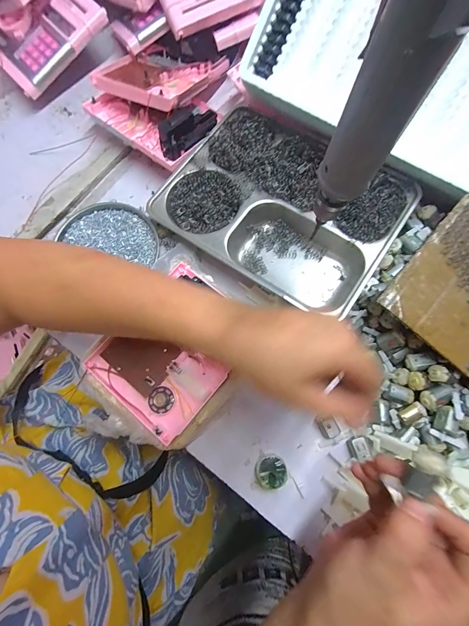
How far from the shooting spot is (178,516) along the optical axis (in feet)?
1.24

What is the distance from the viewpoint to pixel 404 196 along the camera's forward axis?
352 mm

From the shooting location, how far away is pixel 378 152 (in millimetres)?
161

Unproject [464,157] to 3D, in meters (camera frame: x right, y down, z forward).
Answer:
(0.290, -0.196, 0.366)

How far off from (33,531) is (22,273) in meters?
0.18

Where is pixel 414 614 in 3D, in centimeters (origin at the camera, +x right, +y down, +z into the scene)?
(10.3, 17.2, 16.6)

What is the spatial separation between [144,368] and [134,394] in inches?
1.29

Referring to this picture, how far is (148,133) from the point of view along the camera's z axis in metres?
0.40

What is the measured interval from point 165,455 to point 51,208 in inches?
14.63

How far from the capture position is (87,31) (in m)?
0.42

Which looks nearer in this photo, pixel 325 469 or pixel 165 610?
pixel 325 469

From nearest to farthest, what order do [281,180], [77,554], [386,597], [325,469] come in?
[386,597], [77,554], [325,469], [281,180]

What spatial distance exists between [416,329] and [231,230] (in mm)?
230

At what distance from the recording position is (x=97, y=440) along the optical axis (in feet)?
1.25

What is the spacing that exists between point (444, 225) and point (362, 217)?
83mm

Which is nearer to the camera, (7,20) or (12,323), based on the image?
(12,323)

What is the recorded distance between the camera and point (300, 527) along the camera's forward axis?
0.31m

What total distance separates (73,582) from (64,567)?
11mm

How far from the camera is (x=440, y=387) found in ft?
1.00

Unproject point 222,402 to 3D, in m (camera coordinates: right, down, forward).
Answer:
(-0.013, 0.097, 0.314)

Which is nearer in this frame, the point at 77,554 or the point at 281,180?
the point at 77,554

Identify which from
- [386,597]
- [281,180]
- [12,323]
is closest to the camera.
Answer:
[386,597]

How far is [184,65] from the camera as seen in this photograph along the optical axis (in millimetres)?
420
